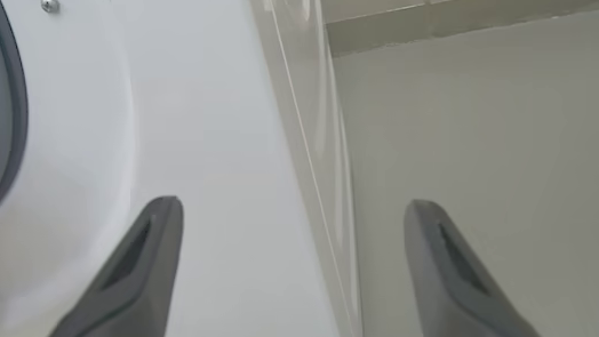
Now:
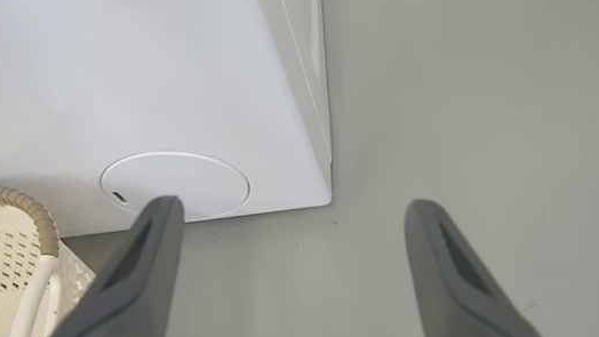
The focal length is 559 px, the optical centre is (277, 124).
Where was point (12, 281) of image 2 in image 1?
out of view
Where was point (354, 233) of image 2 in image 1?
out of view
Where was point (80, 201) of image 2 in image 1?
out of view
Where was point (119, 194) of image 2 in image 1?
out of view
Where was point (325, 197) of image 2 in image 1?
out of view
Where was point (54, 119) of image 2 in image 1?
out of view
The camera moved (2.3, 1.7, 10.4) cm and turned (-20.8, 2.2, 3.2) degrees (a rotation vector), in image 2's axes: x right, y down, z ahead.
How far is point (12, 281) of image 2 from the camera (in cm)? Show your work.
In image 1: out of view, so can't triangulate
Estimated depth: about 46.9 cm
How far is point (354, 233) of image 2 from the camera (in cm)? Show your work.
In image 1: out of view, so can't triangulate
Estimated depth: about 43.0 cm
